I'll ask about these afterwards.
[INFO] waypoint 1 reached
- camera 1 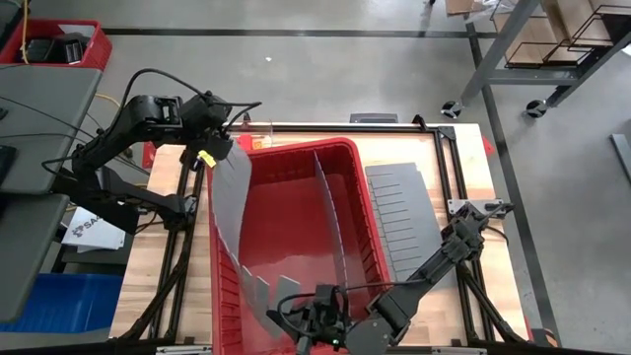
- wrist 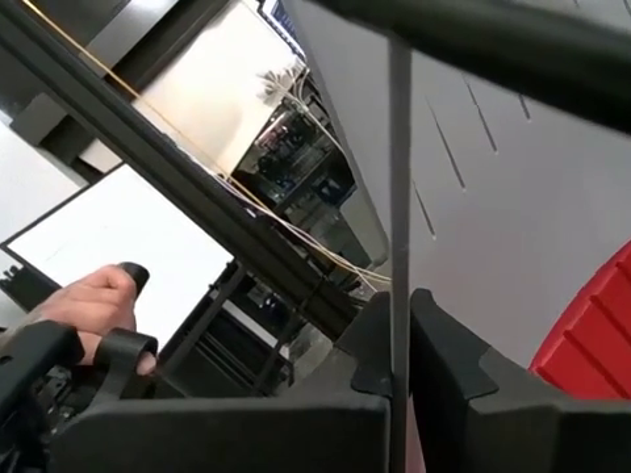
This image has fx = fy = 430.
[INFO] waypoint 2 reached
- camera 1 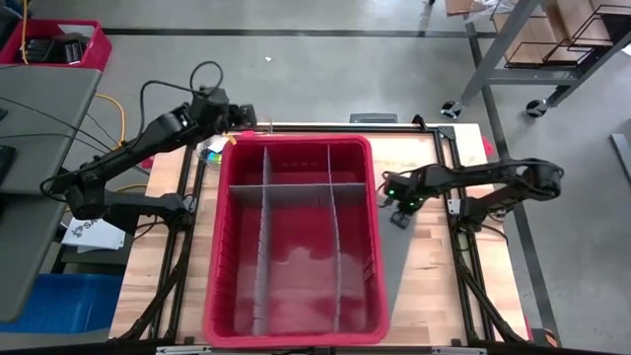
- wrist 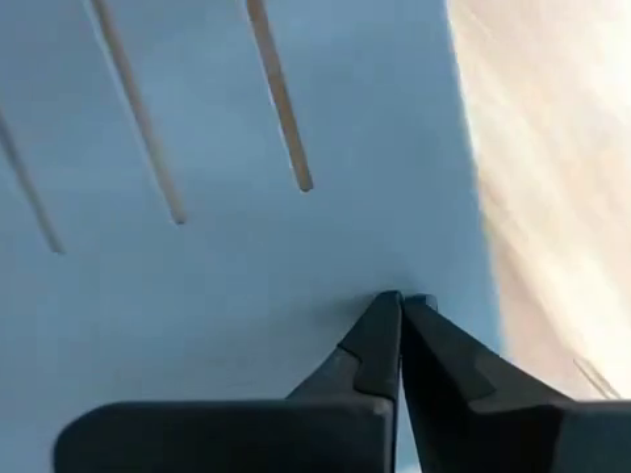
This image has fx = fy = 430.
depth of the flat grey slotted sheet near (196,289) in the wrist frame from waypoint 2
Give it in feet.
0.4

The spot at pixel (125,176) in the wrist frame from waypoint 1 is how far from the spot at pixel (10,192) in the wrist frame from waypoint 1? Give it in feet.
2.1

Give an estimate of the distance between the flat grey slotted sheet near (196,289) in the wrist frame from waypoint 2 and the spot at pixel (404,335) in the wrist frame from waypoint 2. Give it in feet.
0.2

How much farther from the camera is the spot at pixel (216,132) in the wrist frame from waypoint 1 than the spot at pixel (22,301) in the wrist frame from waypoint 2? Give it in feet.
9.8

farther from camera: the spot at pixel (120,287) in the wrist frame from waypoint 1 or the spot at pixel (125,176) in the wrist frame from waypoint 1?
spot at pixel (125,176) in the wrist frame from waypoint 1

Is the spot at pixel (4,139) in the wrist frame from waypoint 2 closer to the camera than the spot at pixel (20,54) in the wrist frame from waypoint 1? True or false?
true

